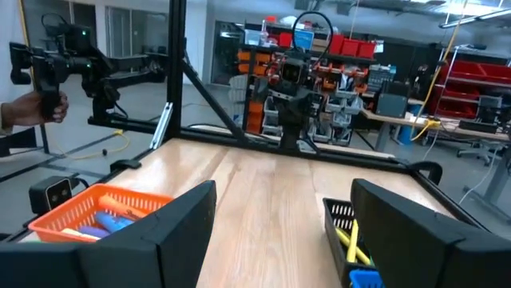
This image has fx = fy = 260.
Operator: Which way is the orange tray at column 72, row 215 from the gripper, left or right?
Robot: left
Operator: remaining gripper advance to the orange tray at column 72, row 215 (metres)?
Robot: 0.185
